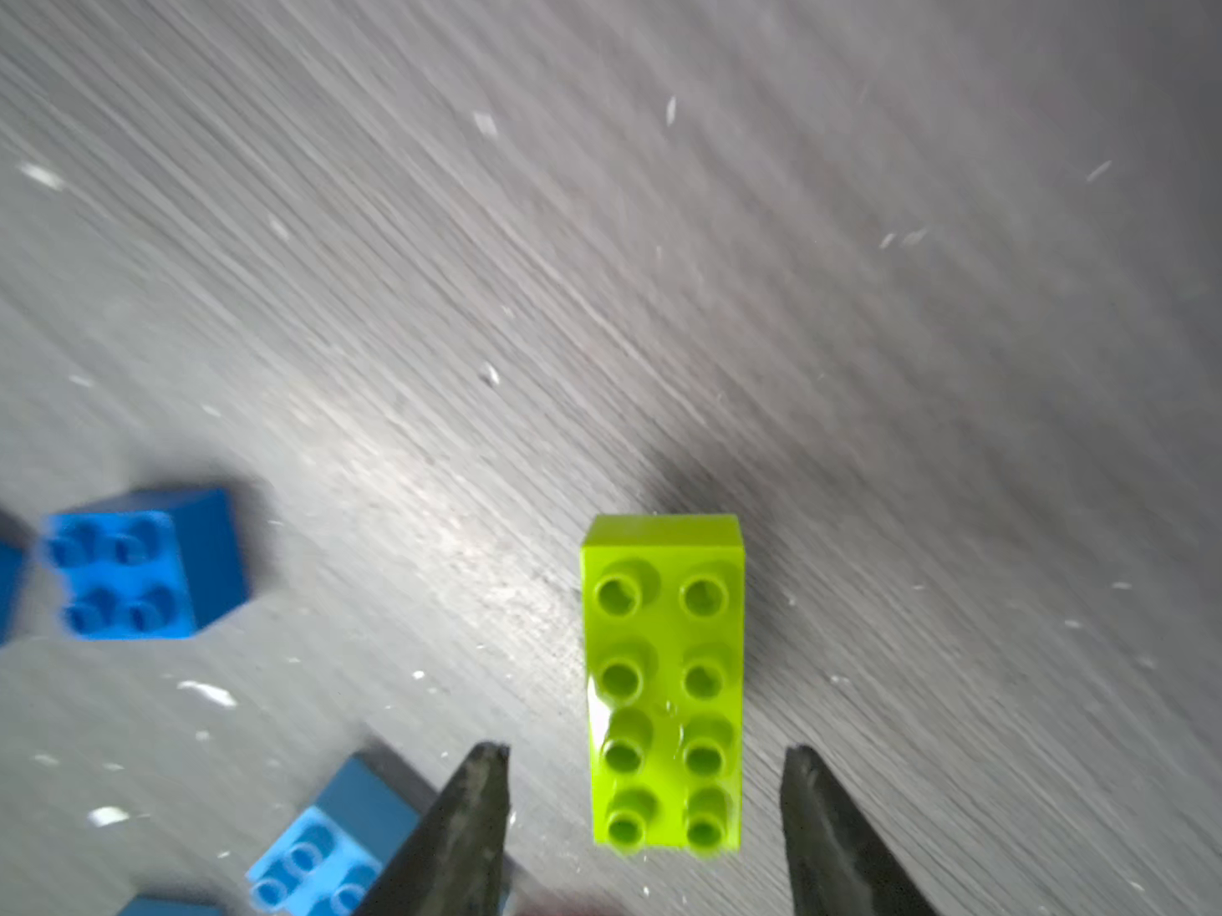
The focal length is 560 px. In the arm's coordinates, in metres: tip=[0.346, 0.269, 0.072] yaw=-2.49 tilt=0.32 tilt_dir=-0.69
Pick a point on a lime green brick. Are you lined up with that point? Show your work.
Lime green brick: pixel (663, 685)
Going straight down, the gripper lands at: (679, 718)
Error right in the picture ≈ -0.004 m
Error up in the picture ≈ 0.007 m
Picture right, in the arm's axes = (cos(yaw), sin(yaw)) = (cos(-2.49), sin(-2.49)) = (-0.795, -0.606)
Picture up, in the arm's axes = (-sin(yaw), cos(yaw)) = (0.606, -0.795)
Move = error right × picture right + error up × picture up = -0.004 × (-0.795, -0.606) + 0.007 × (0.606, -0.795) = (0.007, -0.003) m
Target = tip + move = (0.346, 0.269) + (0.007, -0.003) = (0.353, 0.266) m
Distance to move = √(0.007² + (-0.003)²) = 0.008 m
Lined up (within 0.02 m)? 0.008 < 0.02, so yes
